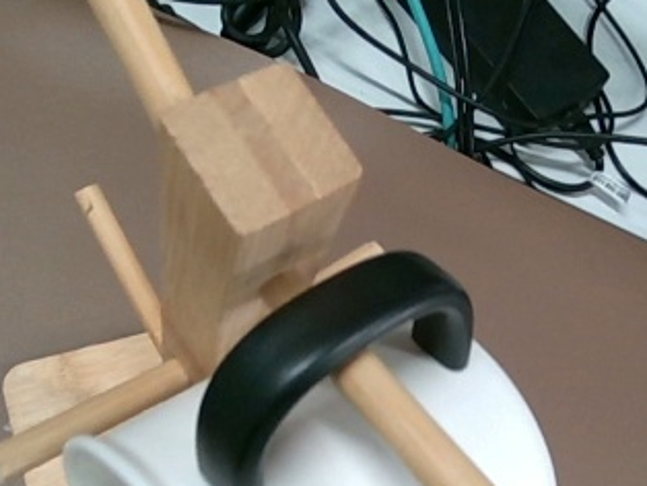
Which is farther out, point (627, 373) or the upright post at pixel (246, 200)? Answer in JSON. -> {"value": "point (627, 373)"}
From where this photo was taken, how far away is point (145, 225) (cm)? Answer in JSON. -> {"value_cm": 49.9}
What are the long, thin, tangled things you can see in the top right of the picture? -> They are cables, mostly black.
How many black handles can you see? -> Just one.
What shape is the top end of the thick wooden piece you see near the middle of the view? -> It is roughly square with rounded corners.
